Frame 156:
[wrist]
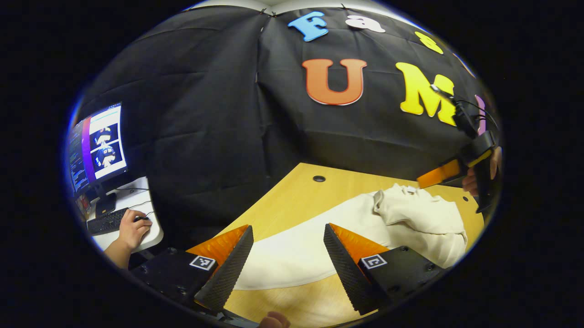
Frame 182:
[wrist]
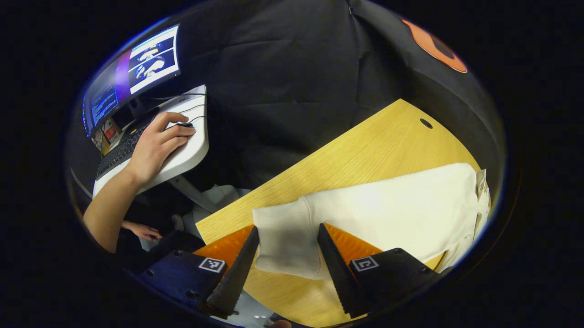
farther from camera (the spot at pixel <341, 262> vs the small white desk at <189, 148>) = the small white desk at <189, 148>
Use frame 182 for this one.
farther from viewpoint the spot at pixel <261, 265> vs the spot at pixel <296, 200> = the spot at pixel <296, 200>
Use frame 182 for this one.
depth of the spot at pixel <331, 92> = 59.3 cm
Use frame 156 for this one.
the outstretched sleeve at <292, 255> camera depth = 24.4 cm
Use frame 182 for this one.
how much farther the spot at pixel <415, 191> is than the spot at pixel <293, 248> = 2.9 cm
